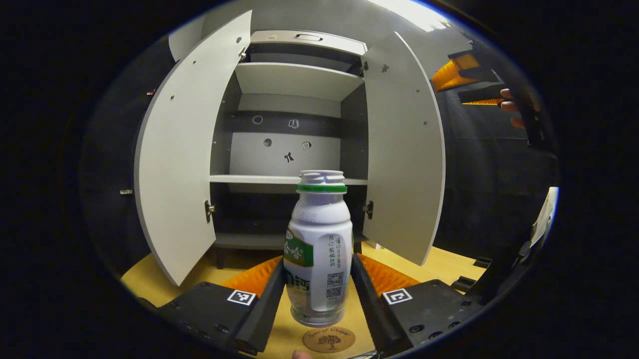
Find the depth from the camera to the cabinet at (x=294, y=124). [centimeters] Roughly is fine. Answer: 68 centimetres.
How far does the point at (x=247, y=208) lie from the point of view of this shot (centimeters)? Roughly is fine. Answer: 61 centimetres.
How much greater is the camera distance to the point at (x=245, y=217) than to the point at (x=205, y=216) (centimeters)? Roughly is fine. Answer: 25 centimetres.
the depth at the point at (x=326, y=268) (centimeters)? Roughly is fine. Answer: 10 centimetres.
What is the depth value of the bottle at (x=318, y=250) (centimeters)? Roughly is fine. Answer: 10 centimetres.
